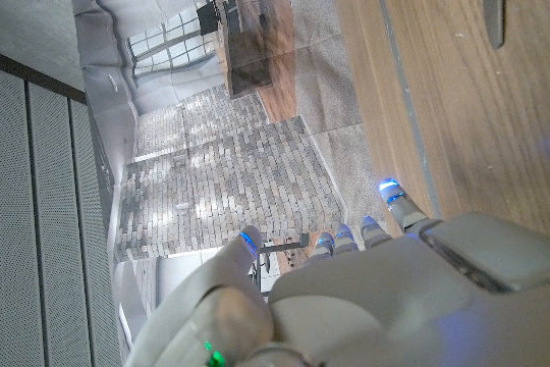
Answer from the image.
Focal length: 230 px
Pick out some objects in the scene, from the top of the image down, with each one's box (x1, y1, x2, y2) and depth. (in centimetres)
- window: [128, 2, 215, 78], 68.4 cm
- grey perforated panel: [30, 85, 91, 366], 118.7 cm
- grey perforated panel: [71, 101, 121, 367], 134.2 cm

